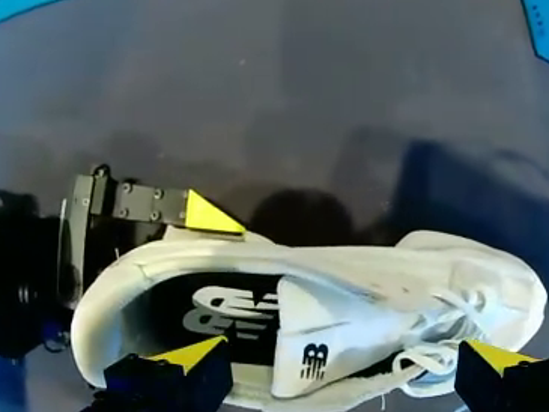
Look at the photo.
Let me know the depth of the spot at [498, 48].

23.0 cm

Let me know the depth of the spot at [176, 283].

16.9 cm

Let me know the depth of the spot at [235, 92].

22.3 cm

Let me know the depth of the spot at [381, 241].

21.5 cm

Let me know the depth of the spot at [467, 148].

22.1 cm

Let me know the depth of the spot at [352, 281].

11.3 cm

